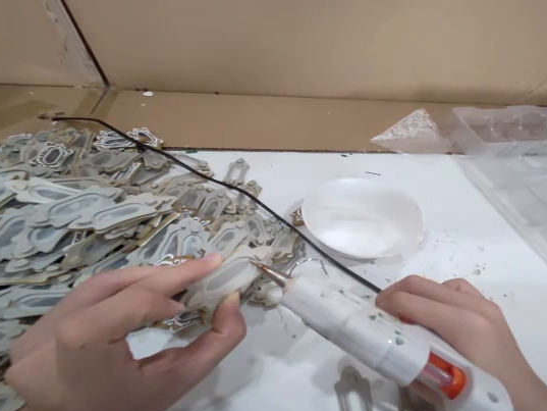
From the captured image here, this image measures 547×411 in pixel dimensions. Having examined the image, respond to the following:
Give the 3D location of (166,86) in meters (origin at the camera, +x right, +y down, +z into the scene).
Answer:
(-0.159, -0.241, 0.507)

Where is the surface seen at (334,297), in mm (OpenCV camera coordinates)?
(30, 59, 153)

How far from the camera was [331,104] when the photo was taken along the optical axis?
1.615ft

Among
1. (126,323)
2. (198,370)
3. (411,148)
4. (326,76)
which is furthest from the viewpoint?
(326,76)

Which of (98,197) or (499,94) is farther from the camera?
(499,94)

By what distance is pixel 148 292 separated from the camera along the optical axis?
0.123 metres

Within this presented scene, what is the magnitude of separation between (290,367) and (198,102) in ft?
1.504

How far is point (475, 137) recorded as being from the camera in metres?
0.391

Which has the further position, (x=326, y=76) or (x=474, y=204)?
(x=326, y=76)

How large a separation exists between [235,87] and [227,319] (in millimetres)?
466

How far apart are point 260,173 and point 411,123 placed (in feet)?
0.771

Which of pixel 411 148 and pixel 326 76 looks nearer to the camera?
pixel 411 148

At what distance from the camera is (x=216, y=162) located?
0.397 m

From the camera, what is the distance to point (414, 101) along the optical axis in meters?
0.513

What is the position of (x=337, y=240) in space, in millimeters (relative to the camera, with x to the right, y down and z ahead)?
(60, 43, 293)

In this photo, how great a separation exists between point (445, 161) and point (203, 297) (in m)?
0.391

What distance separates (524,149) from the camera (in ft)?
1.283

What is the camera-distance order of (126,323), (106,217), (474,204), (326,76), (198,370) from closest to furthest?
1. (126,323)
2. (198,370)
3. (106,217)
4. (474,204)
5. (326,76)

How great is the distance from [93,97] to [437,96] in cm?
53.6

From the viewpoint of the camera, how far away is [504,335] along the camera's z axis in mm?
162

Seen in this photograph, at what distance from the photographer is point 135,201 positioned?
0.834 ft

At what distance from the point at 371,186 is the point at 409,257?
11.9cm

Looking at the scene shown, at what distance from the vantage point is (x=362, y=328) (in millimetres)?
139
